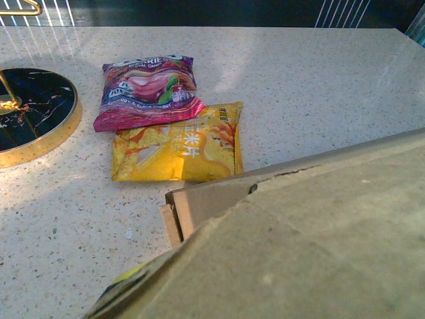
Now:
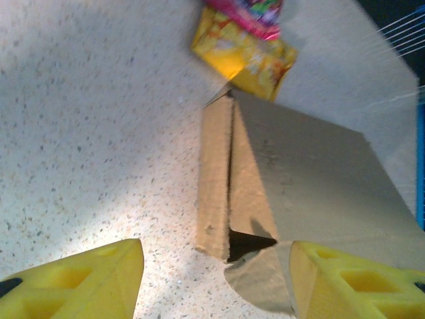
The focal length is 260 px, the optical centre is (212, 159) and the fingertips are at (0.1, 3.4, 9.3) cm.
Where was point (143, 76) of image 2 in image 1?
[73, 240]
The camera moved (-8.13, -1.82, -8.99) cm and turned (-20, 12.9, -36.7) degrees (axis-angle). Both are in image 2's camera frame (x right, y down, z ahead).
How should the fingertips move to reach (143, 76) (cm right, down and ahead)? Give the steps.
Match in image 1: (73, 240)
Lens distortion: small
Corrected for the turn = (73, 240) rotated by (20, -12.9, 36.7) degrees = (-10, 20)
Shift in x = -10 - 143 = -153 px
Pixels from centre = -10 - 212 = -222 px
Depth = (focal length * move right - pixels from centre * move ahead) / shift = (260 * (-8.13) - (-222) * (-8.99)) / (-153) = (-2113.8 - 1995.78) / (-153) = -4109.58 / (-153) = 26.9 cm
Right of the camera = (x - centre x) * depth / focal length = (143 - 212) * 26.9 / 260 = -7.1 cm
Down from the camera = (y - centre y) * depth / focal length = (76 - 159) * 26.9 / 260 = -8.6 cm
Offset = (right, down, depth) - fingertips = (-7.1, -8.6, 26.9) - (0.1, 3.4, 9.3) = (-7.2, -12.0, 17.6) cm
Would the fingertips close on that exact spot? no
